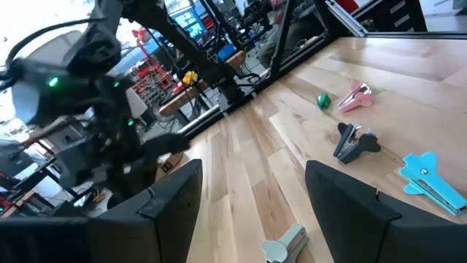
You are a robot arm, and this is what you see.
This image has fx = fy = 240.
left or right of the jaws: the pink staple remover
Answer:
Right.
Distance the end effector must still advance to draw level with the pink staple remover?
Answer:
28.0 cm.
